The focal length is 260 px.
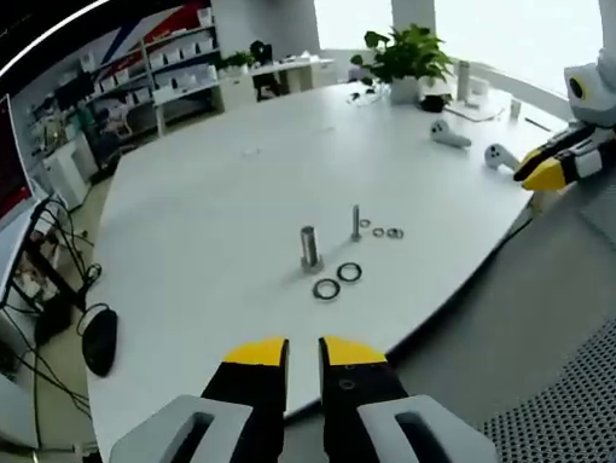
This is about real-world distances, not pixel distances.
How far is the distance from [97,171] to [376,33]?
447.8 centimetres

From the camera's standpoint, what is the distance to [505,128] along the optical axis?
0.720 metres

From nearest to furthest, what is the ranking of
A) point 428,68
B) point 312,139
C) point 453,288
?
point 453,288, point 312,139, point 428,68

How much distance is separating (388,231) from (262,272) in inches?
8.08

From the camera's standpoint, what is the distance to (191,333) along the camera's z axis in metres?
0.295

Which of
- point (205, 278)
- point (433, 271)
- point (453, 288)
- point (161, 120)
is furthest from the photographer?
point (161, 120)

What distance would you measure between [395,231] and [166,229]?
43.9 cm

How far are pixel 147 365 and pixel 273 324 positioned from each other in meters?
0.186

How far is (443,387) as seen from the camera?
0.692ft

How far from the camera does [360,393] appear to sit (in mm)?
69

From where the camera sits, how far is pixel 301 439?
0.190 metres

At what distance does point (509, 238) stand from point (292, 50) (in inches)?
221.64

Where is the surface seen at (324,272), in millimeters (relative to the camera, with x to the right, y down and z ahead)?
(23, 57, 352)

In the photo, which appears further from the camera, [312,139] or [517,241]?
[312,139]

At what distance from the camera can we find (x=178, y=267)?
0.386m

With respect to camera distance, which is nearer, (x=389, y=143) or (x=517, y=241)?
(x=517, y=241)

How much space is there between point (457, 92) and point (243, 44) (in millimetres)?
5562

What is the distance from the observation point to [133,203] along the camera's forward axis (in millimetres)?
575

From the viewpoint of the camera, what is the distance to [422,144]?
2.042 ft

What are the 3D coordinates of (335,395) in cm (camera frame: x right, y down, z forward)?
(0.9, 5.2, 6.8)

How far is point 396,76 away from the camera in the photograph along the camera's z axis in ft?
2.769

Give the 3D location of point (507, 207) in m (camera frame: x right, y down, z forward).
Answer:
(0.404, -0.045, 0.398)

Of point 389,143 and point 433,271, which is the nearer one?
point 433,271
